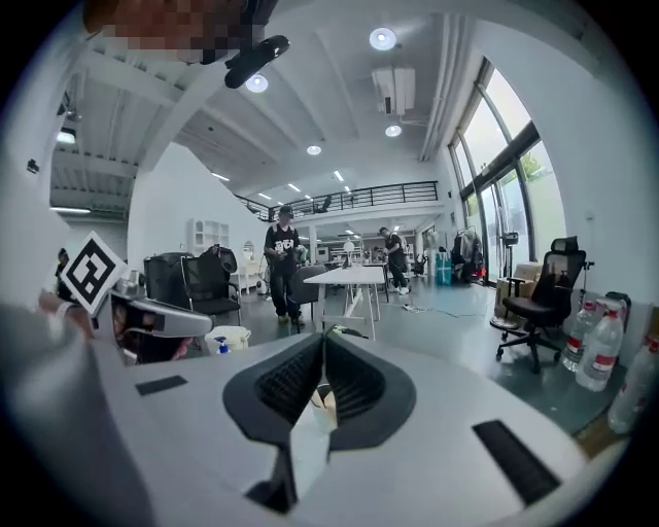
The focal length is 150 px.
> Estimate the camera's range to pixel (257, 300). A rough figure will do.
Pixel (257, 300) sits about 325 cm away.
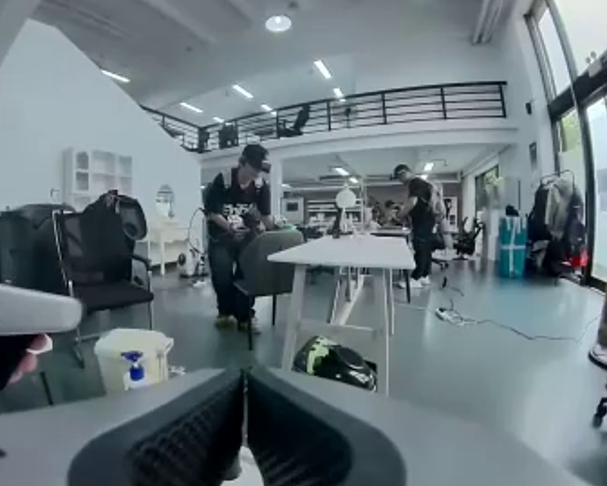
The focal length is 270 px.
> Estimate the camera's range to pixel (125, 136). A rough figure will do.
Pixel (125, 136) sits about 344 cm away.
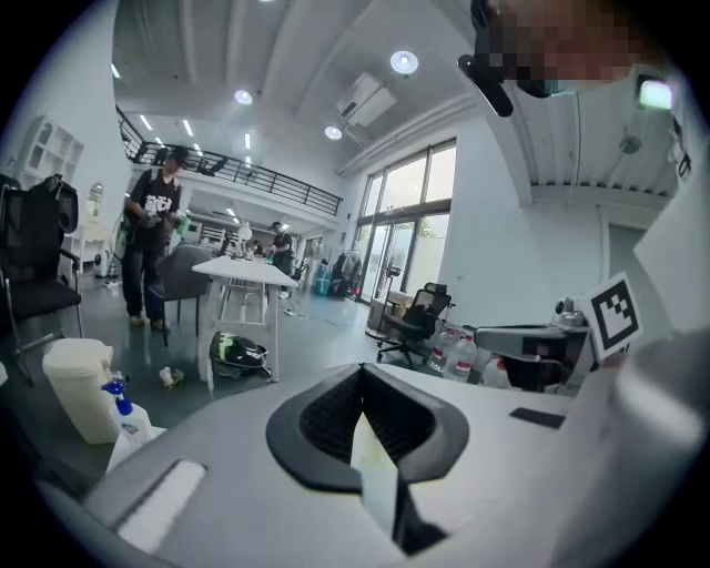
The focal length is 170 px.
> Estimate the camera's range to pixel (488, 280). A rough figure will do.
Pixel (488, 280) sits about 200 cm away.
